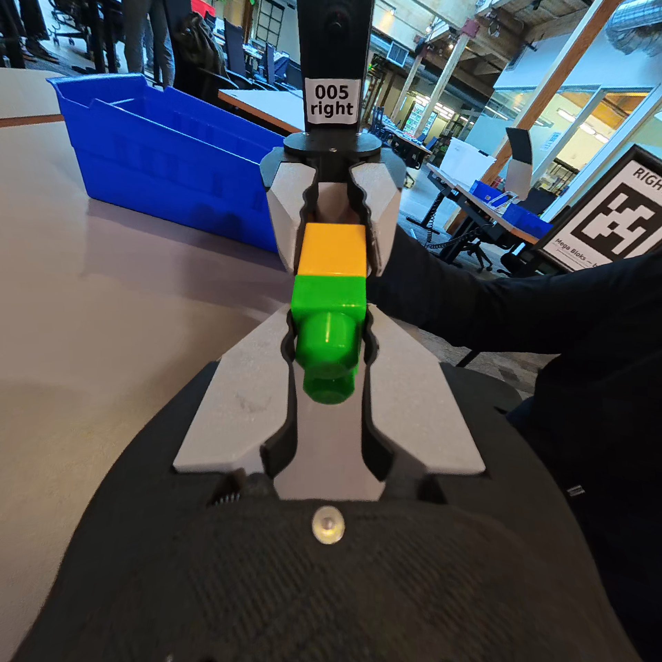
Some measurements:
Can you tell me whether the surface at (160, 58) or the surface at (247, 339) is closer to the camera?

surface at (247, 339)

Can you tell me whether the surface at (32, 138) or the surface at (233, 624) is closer to the camera?

surface at (233, 624)

Can you tell me whether the surface at (462, 641) or the surface at (91, 391) is closer to the camera?

surface at (462, 641)

